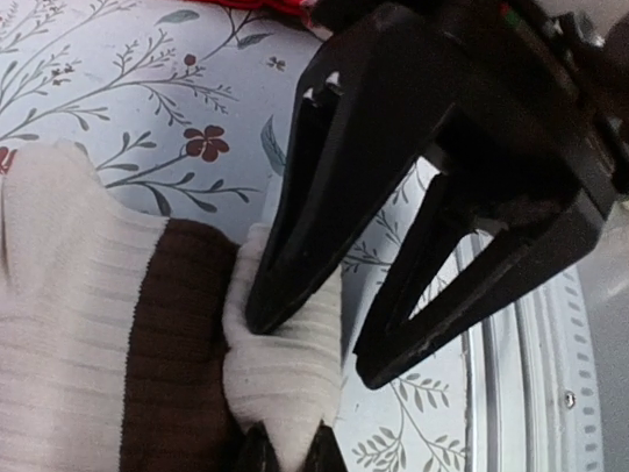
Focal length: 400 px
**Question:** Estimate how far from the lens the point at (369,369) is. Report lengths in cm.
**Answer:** About 10.5 centimeters

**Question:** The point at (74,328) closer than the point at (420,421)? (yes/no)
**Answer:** Yes

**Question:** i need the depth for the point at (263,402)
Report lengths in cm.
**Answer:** About 8.6 centimeters

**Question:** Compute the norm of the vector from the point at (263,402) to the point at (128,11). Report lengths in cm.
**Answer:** About 18.0 centimeters

